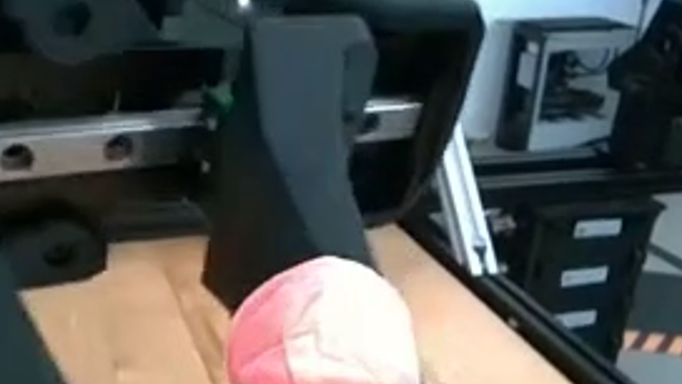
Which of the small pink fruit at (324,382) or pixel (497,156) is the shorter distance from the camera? the small pink fruit at (324,382)
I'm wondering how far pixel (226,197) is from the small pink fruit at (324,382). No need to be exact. 8 cm
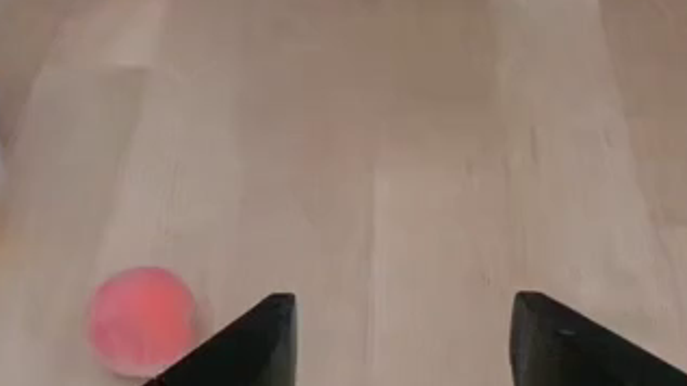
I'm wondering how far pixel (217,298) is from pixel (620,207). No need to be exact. 14 cm
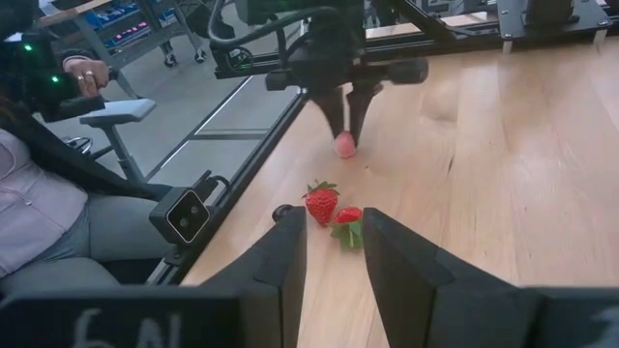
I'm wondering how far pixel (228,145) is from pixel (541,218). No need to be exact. 234 cm
